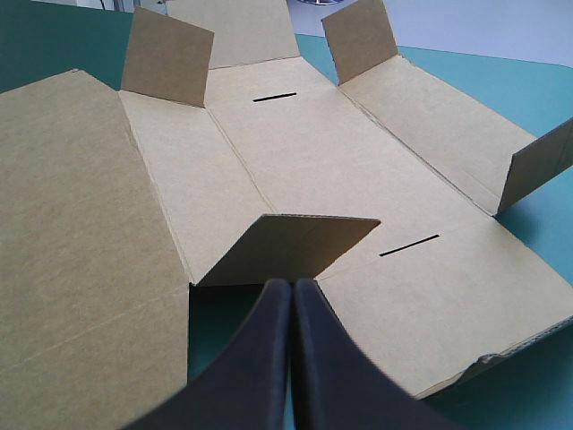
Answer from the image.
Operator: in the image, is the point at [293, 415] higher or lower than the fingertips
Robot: In the image, the point at [293, 415] appears lower than the fingertips.
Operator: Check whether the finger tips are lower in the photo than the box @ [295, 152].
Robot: Yes.
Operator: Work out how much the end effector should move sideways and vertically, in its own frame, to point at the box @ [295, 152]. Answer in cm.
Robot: Move 0.9 cm right and 4.9 cm down.
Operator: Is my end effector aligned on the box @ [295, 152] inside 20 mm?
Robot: No
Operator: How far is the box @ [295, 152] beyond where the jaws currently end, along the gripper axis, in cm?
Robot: 34.3 cm or so.
